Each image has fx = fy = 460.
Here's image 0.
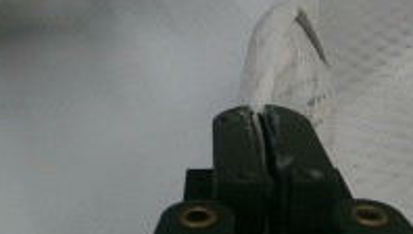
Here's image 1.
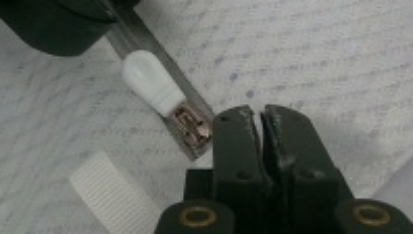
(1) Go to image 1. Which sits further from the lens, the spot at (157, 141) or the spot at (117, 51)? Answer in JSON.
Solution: {"answer": "spot at (117, 51)"}
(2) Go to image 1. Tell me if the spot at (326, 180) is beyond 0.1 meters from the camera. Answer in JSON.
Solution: {"answer": false}
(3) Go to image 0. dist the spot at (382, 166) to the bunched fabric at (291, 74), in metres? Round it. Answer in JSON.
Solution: {"answer_m": 0.07}
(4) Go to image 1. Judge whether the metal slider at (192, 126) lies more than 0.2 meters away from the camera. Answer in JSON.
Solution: {"answer": false}
